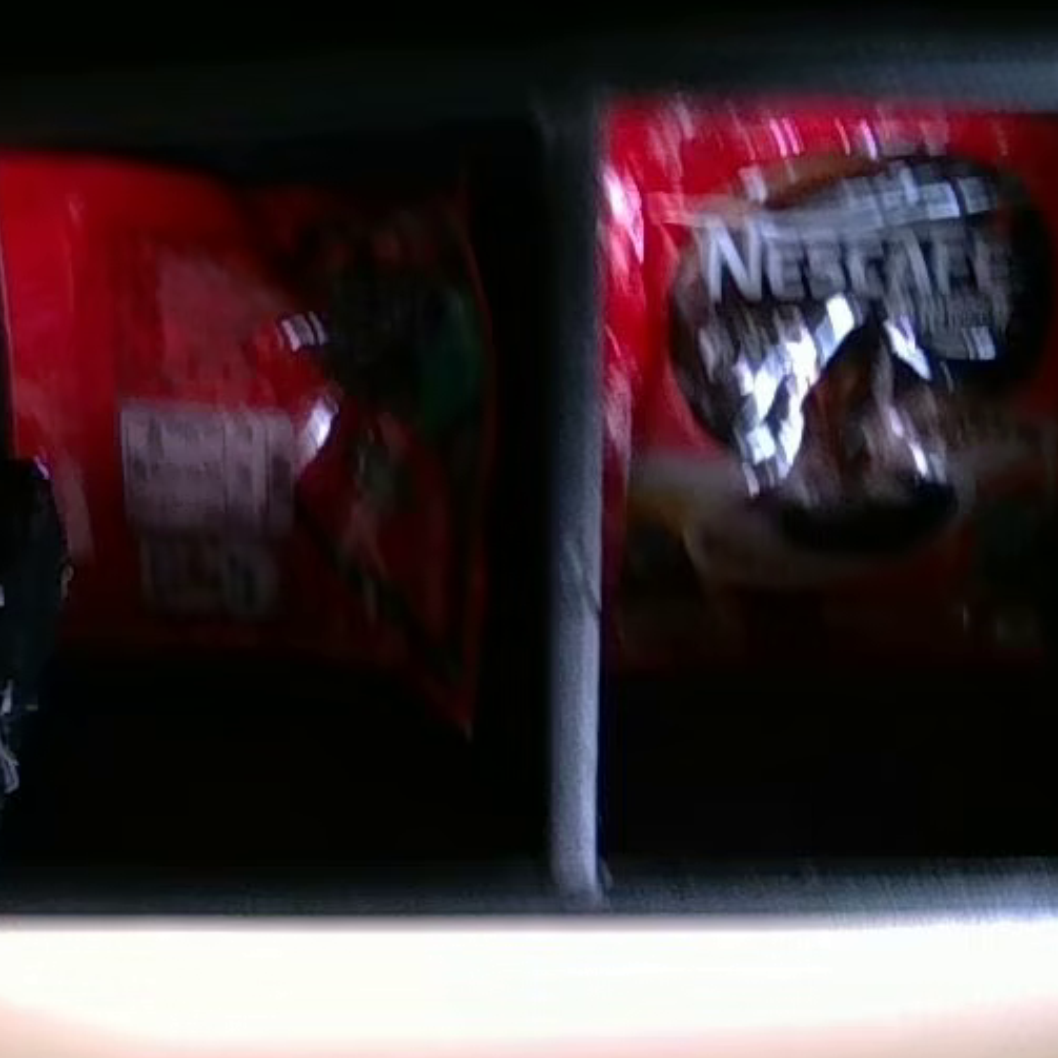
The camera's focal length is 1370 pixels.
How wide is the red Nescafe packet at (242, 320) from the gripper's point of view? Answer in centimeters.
Maybe 6.1 centimeters.
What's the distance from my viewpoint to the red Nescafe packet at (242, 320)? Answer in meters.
The camera is 0.167 meters from the red Nescafe packet at (242, 320).
